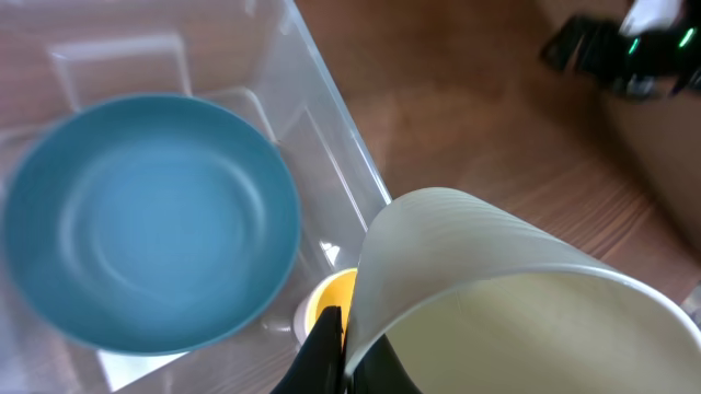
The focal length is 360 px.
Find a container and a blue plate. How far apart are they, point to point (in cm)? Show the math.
Container: pixel (225, 50), depth ≈ 41.3 cm
Blue plate: pixel (151, 223), depth ≈ 30.6 cm
Offset in the image plane ≈ 19.6 cm
Depth offset = 41.3 − 30.6 = 10.7 cm
Straight-line distance = √(offset in the image plane² + depth offset²) = √(19.6² + 10.7²) = 22.3 cm
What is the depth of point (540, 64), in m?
0.631
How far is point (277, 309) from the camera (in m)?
0.342
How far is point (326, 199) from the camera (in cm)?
39.4
